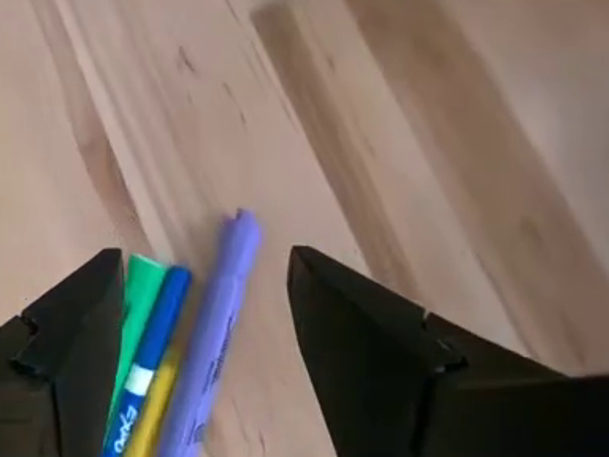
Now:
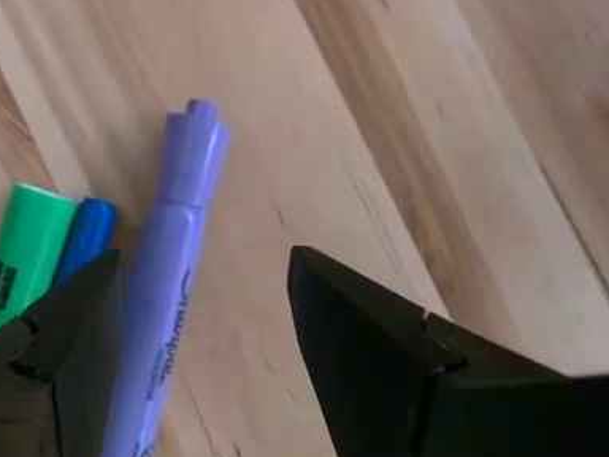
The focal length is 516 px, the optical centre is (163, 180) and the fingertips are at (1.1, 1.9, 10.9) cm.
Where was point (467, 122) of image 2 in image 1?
[425, 227]
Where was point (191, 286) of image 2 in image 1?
[233, 327]
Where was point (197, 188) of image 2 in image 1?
[241, 265]
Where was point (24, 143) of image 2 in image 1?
[138, 230]
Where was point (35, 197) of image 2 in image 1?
[143, 264]
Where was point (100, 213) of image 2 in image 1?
[181, 276]
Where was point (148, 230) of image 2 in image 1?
[209, 291]
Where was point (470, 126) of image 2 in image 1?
[427, 228]
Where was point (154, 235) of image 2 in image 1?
[213, 294]
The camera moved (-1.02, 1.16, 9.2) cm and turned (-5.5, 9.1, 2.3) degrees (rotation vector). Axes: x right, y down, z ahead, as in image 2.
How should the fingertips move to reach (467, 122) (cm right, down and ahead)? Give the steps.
Match in image 1: (425, 227)
Lens distortion: small
With the camera's turn undone = (425, 227) rotated by (5.5, -9.1, -2.3) degrees = (329, 168)
Parallax in x = 329 - 467 = -138 px
Pixels from centre = 329 - 163 = 166 px
Depth = (focal length × move right - pixels from centre × move ahead) / parallax = (516 × (-1.02) - 166 × 9.2) / (-138) = (-526.32 - 1527.2) / (-138) = -2053.52 / (-138) = 14.9 cm
Right of the camera = (x - centre x) × depth / focal length = (467 - 163) × 14.9 / 516 = 8.8 cm
Down from the camera = (y - centre y) × depth / focal length = (122 - 180) × 14.9 / 516 = -1.7 cm
Offset = (right, down, depth) - fingertips = (8.8, -1.7, 14.9) - (1.1, 1.9, 10.9) = (7.7, -3.6, 4.0) cm
Between the fingers? no
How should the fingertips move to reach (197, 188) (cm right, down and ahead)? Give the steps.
Match in image 1: (241, 265)
Lens distortion: small
With the camera's turn undone = (241, 265) rotated by (5.5, -9.1, -2.3) degrees = (160, 213)
Parallax in x = 160 - 197 = -37 px
Pixels from centre = 160 - 163 = -3 px
Depth = (focal length × move right - pixels from centre × move ahead) / parallax = (516 × (-1.02) - (-3) × 9.2) / (-37) = (-526.32 - (-27.6)) / (-37) = -498.72 / (-37) = 13.5 cm
Right of the camera = (x - centre x) × depth / focal length = (197 - 163) × 13.5 / 516 = 0.9 cm
Down from the camera = (y - centre y) × depth / focal length = (188 - 180) × 13.5 / 516 = 0.2 cm
Offset = (right, down, depth) - fingertips = (0.9, 0.2, 13.5) - (1.1, 1.9, 10.9) = (-0.2, -1.7, 2.6) cm
Between the fingers? no
